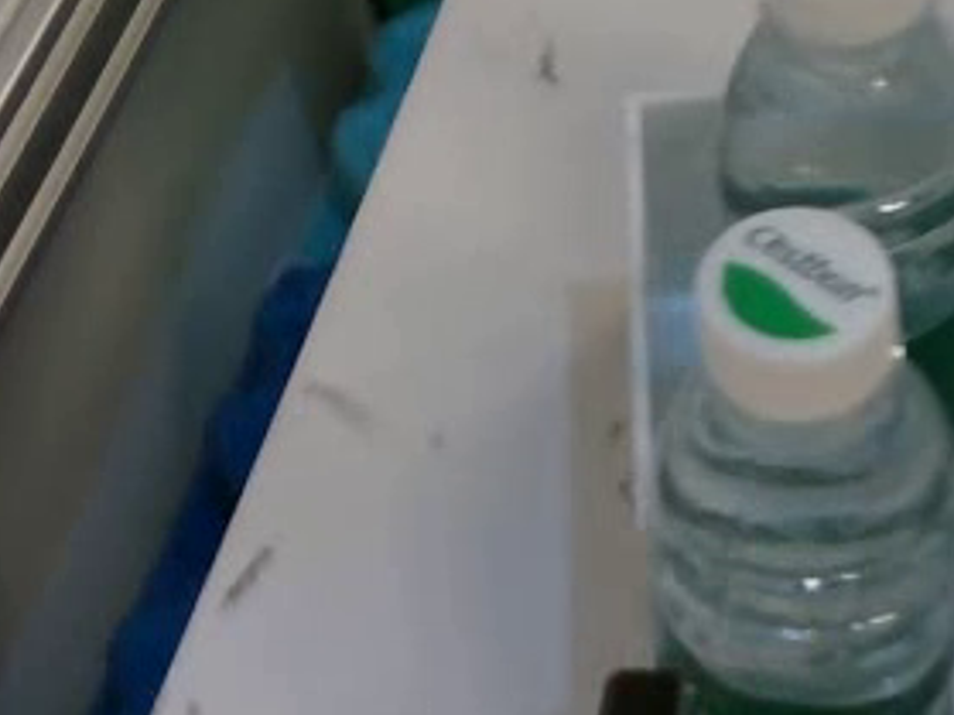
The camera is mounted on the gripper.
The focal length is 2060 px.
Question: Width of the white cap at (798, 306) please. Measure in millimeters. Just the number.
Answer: 31

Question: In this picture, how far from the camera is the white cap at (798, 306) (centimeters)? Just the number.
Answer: 32

